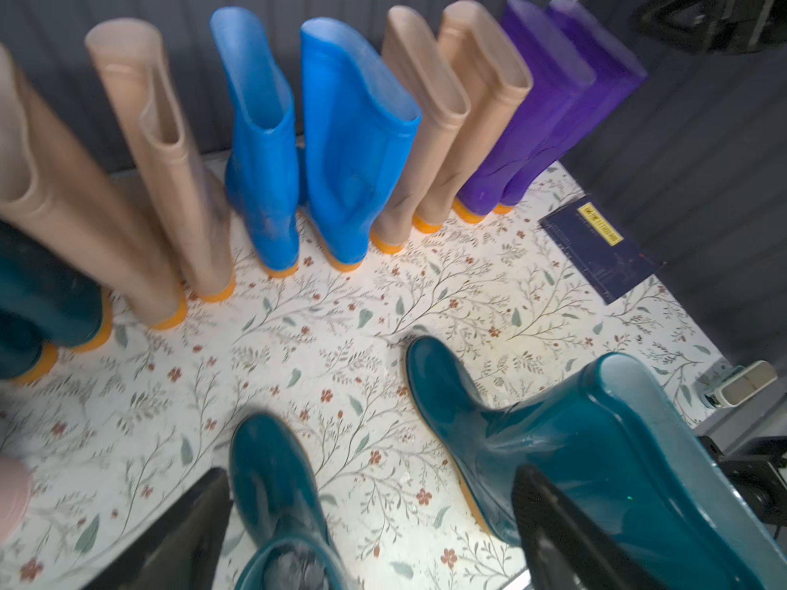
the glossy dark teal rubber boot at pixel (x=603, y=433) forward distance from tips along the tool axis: 9.5 centimeters
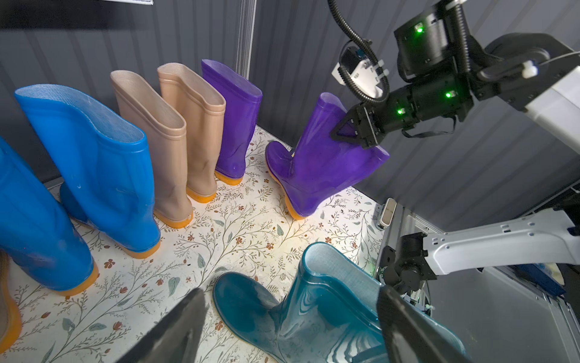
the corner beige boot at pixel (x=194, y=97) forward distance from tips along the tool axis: 32.2 centimeters
